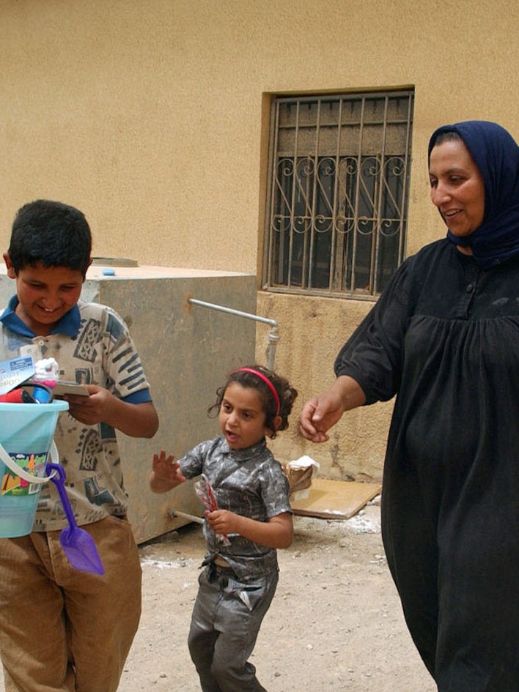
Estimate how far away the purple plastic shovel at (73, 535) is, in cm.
211.7
